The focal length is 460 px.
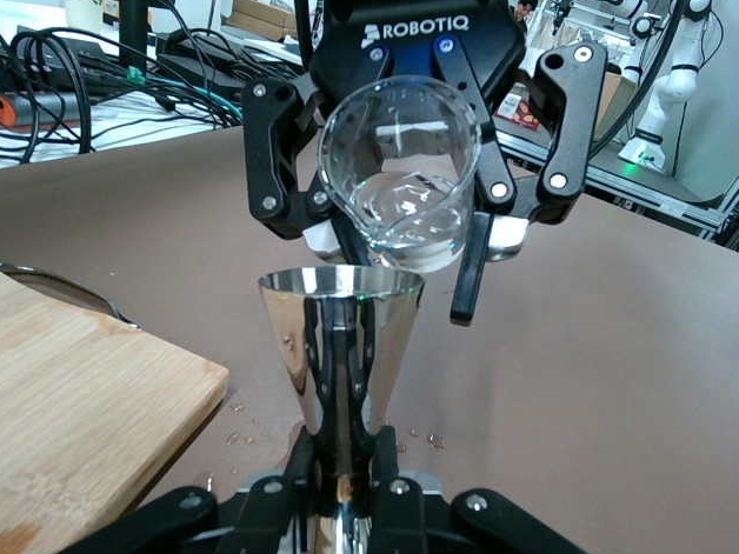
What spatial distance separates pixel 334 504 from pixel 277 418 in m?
0.136

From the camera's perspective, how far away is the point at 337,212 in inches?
7.49

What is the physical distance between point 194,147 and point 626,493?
0.577 m

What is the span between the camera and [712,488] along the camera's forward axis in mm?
307

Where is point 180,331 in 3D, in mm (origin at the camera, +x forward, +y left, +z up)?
(288, 119, -34)

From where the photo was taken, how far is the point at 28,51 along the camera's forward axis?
509mm

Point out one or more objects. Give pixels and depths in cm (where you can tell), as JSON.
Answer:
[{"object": "beaker", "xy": [401, 171]}, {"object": "jigger", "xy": [339, 334], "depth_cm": 10.5}]

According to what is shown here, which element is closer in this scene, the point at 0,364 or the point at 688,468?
the point at 0,364

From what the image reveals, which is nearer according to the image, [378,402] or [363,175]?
[378,402]

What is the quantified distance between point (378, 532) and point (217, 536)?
1.57 inches

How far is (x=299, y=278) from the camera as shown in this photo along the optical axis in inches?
5.25

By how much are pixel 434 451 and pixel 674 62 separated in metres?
2.490

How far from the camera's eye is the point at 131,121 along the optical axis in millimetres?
611

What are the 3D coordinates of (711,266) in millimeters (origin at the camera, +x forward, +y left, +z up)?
(876, -670, 21)

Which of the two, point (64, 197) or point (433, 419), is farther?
point (64, 197)

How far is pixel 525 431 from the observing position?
30.2cm

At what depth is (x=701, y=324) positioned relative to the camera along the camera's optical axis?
22.72 inches

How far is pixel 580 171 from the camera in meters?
0.175
